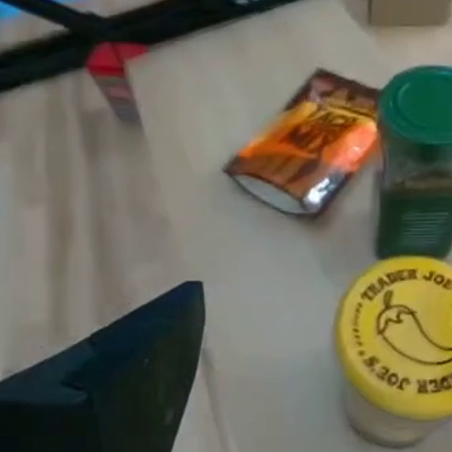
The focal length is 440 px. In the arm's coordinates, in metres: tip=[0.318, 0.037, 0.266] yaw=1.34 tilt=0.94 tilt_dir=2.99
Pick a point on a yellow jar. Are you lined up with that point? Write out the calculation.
Yellow jar: at (412, 334)
Where the gripper would land if lowered straight down: (336, 334)
Gap right in the image: about 0.022 m
Gap up in the image: about -0.001 m
Image right, in the arm's axes = (cos(yaw), sin(yaw)) = (cos(1.34), sin(1.34)) = (0.229, 0.973)
Image up, in the arm's axes = (-sin(yaw), cos(yaw)) = (-0.973, 0.229)
Move = gap right * image right + gap up * image up = 0.022 * (0.229, 0.973) + (-0.001) * (-0.973, 0.229) = (0.006, 0.021) m
Target = tip + move = (0.318, 0.037) + (0.006, 0.021) = (0.324, 0.058) m
Length of the move = sqrt(0.006^2 + 0.021^2) = 0.022 m
Lined up (within 0.02 m)? 0.022 >= 0.02, so no
